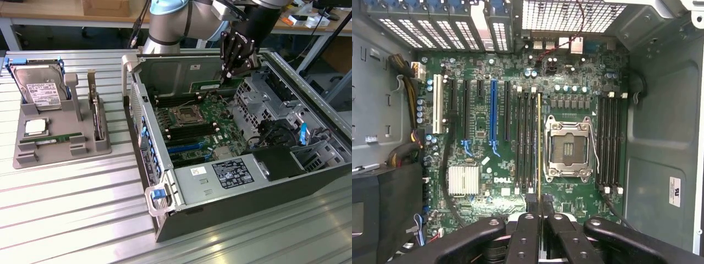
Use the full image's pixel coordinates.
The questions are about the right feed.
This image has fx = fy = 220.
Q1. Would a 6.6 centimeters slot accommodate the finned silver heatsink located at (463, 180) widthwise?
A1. Yes

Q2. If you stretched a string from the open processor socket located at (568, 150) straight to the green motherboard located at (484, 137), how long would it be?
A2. 13.1 centimeters

